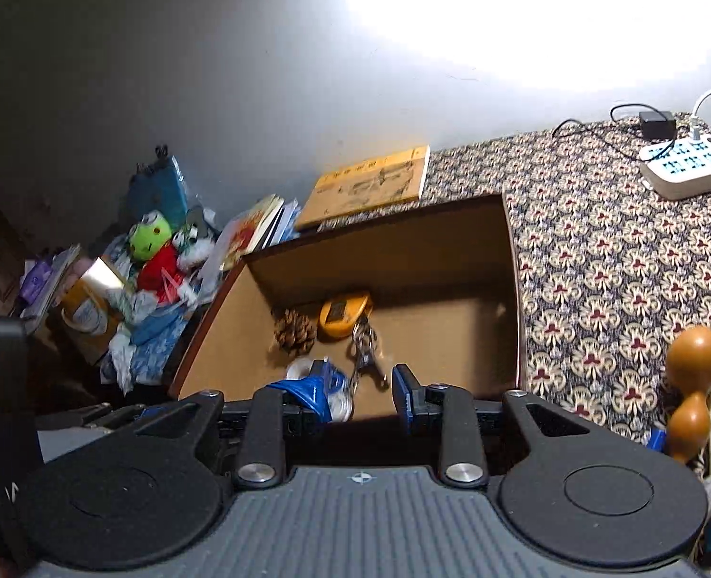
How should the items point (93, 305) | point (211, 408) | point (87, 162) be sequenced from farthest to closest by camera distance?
point (87, 162) > point (93, 305) > point (211, 408)

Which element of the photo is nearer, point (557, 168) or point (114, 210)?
point (557, 168)

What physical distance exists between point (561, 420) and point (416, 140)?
656 millimetres

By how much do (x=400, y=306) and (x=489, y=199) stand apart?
159mm

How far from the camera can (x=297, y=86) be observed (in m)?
0.613

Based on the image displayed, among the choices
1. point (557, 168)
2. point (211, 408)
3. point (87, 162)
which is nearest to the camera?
point (211, 408)

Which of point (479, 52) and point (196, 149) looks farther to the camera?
point (196, 149)

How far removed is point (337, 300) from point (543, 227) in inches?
10.48

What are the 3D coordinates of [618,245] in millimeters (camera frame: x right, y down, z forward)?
(288, -46, 308)

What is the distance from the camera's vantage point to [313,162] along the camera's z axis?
73.8cm

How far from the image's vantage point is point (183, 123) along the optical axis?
72.6 centimetres

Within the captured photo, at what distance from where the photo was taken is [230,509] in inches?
1.82

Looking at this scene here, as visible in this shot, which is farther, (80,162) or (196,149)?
(80,162)

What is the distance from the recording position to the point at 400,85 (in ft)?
1.856

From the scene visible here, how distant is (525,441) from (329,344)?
34.9cm

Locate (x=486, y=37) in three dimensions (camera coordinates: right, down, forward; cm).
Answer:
(21.7, -41.7, 45.0)

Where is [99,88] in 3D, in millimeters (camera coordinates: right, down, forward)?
(-735, -564, 687)

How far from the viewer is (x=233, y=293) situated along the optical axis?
404mm

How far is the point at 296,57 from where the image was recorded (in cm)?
56.6

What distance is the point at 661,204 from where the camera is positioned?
1.006 ft

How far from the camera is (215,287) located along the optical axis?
653mm

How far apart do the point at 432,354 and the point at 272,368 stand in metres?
0.198

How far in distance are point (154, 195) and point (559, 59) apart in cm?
99.2
